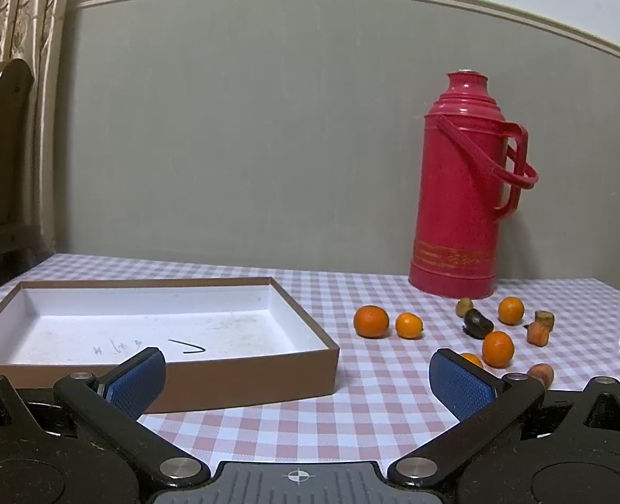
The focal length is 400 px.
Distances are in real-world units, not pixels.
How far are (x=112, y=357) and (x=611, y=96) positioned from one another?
1.059m

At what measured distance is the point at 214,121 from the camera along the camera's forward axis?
0.707m

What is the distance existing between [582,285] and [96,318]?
87.6cm

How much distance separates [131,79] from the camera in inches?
26.98

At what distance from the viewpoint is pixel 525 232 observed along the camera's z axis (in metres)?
0.751

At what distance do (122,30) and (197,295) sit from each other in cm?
58.4

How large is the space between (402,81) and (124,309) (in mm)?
606

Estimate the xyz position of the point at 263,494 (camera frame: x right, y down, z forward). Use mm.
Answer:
(-7, 38, 55)

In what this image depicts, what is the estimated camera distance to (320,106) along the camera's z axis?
0.703 meters

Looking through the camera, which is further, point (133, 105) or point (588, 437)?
point (133, 105)

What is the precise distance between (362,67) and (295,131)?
17.6 centimetres

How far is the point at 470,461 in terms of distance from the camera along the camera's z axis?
2.50 inches

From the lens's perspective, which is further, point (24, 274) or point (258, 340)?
point (24, 274)

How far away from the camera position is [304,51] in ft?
2.232

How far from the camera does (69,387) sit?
0.271 ft

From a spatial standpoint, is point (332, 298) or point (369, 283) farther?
point (369, 283)

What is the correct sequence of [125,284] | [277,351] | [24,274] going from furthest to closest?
[24,274]
[125,284]
[277,351]

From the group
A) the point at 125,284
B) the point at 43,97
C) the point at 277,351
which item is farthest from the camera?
the point at 43,97

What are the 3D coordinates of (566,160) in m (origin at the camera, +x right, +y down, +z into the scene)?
(0.548, -0.195, 0.719)

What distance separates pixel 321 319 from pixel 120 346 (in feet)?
0.816

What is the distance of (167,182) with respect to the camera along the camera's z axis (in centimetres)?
72.9

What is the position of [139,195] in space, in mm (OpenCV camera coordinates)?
(-333, -111, 734)

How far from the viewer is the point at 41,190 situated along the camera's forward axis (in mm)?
670
